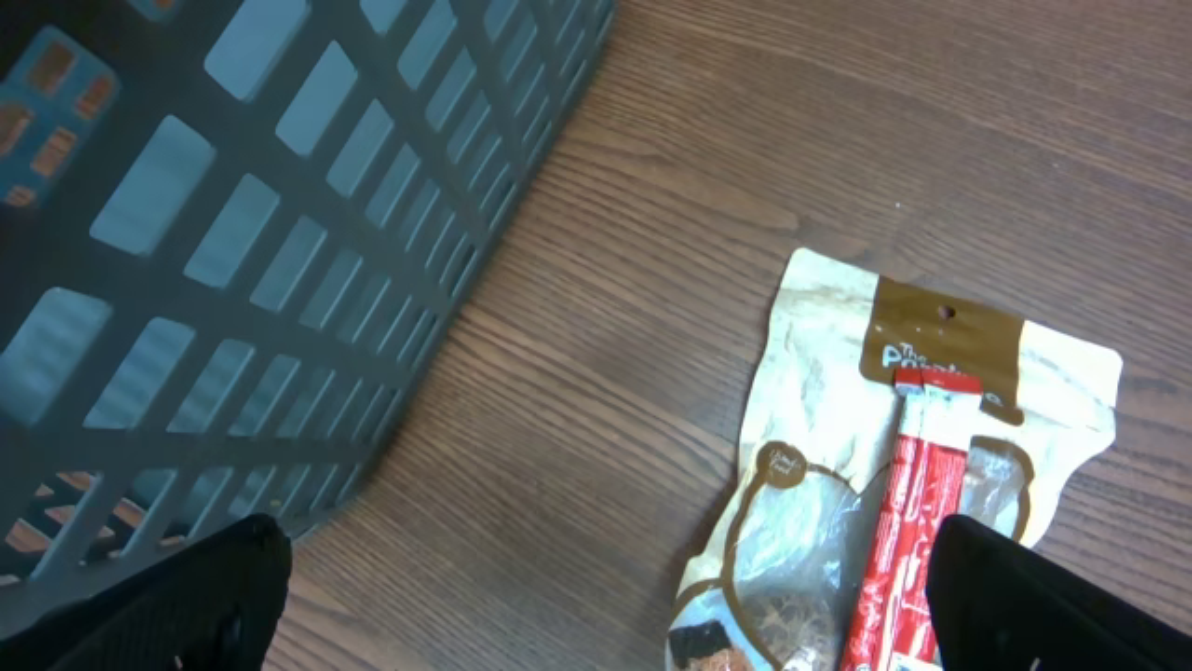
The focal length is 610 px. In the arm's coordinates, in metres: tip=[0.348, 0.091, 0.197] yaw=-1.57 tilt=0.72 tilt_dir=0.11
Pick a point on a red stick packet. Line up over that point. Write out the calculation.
Red stick packet: pixel (891, 636)
Going straight down, the gripper lands at: (635, 514)
Gap right in the image ≈ 0.100 m
Gap up in the image ≈ -0.044 m
Image right, in the arm's axes = (cos(yaw), sin(yaw)) = (cos(-1.57), sin(-1.57)) = (0.001, -1.000)
Image up, in the arm's axes = (-sin(yaw), cos(yaw)) = (1.000, 0.001)
Move = gap right × image right + gap up × image up = 0.100 × (0.001, -1.000) + (-0.044) × (1.000, 0.001) = (-0.044, -0.100) m
Target = tip + move = (0.348, 0.091) + (-0.044, -0.100) = (0.304, -0.009) m
Distance to move = √((-0.044)² + (-0.100)²) = 0.109 m
Lined up before moving (within 0.02 m)? 0.109 ≥ 0.02, so no
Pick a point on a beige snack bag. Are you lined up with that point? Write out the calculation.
Beige snack bag: pixel (859, 325)
Going straight down, the gripper lands at: (635, 514)
Gap right in the image ≈ 0.109 m
Gap up in the image ≈ 0.089 m
Image right, in the arm's axes = (cos(yaw), sin(yaw)) = (cos(-1.57), sin(-1.57)) = (0.001, -1.000)
Image up, in the arm's axes = (-sin(yaw), cos(yaw)) = (1.000, 0.001)
Move = gap right × image right + gap up × image up = 0.109 × (0.001, -1.000) + 0.089 × (1.000, 0.001) = (0.089, -0.109) m
Target = tip + move = (0.348, 0.091) + (0.089, -0.109) = (0.437, -0.018) m
Distance to move = √(0.089² + (-0.109)²) = 0.141 m
Lined up (within 0.02 m)? 0.141 ≥ 0.02, so no
